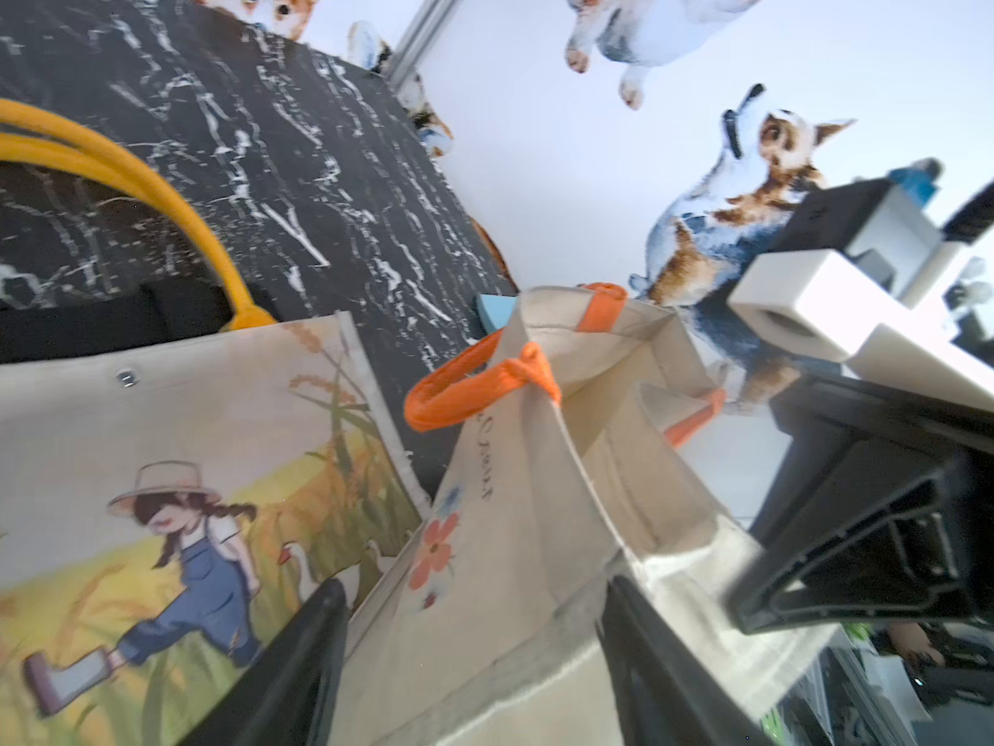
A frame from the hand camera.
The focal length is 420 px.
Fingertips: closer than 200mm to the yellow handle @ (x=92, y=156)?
No.
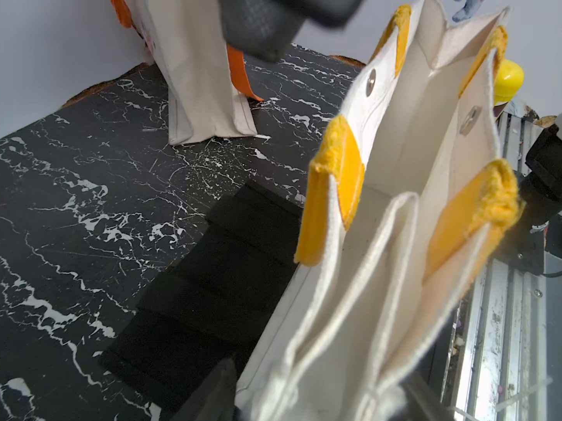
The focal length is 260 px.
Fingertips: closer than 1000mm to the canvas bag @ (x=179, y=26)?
Yes.
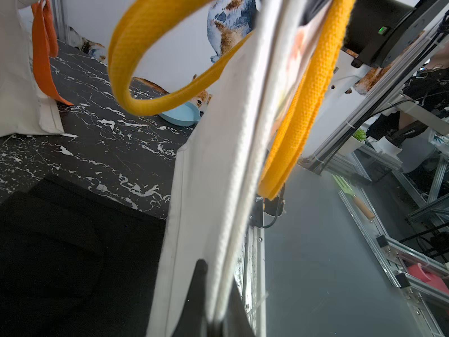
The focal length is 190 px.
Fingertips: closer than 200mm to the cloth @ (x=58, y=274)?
No.
